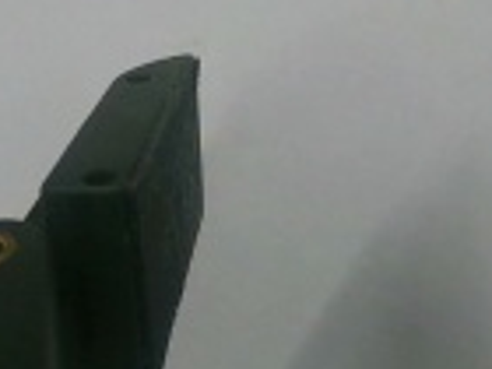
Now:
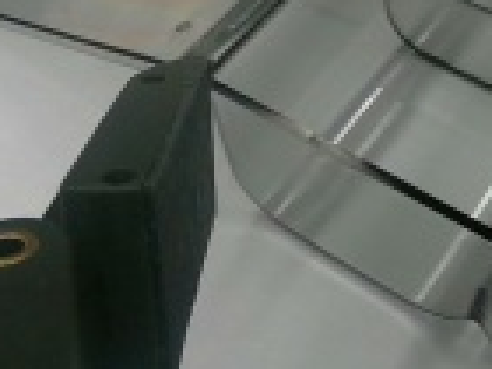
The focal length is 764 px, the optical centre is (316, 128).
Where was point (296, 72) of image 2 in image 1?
out of view
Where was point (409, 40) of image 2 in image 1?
out of view
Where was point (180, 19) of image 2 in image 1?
out of view
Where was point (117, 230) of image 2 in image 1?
on the gripper
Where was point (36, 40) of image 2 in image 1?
out of view
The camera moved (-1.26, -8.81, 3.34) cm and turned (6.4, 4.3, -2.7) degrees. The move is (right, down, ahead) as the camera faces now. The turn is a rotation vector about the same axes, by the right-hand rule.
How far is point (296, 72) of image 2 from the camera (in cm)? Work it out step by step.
Match in image 1: out of view, so can't triangulate
Depth by eye ≈ 20.2 cm
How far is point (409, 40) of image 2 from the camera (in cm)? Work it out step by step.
Match in image 1: out of view, so can't triangulate
Depth by eye ≈ 20.2 cm
